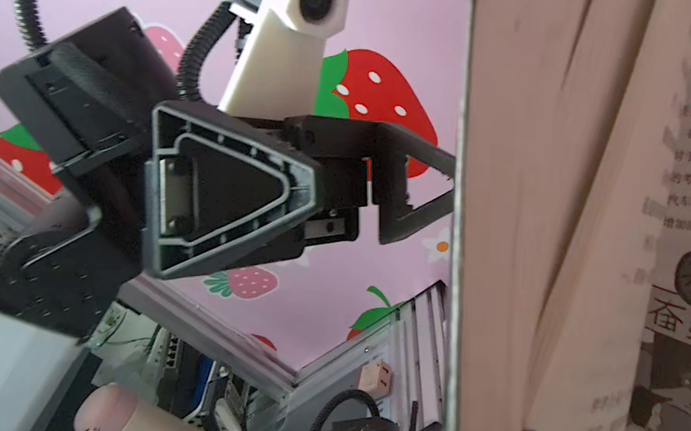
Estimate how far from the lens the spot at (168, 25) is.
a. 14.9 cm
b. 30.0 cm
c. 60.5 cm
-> c
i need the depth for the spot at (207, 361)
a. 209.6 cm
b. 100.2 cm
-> b
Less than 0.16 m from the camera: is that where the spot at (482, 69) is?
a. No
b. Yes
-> b
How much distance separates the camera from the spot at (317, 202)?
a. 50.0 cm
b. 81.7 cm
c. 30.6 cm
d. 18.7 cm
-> d
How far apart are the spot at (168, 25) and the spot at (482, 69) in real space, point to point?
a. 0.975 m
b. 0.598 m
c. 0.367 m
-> b
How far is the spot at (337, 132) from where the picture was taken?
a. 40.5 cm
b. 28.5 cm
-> b
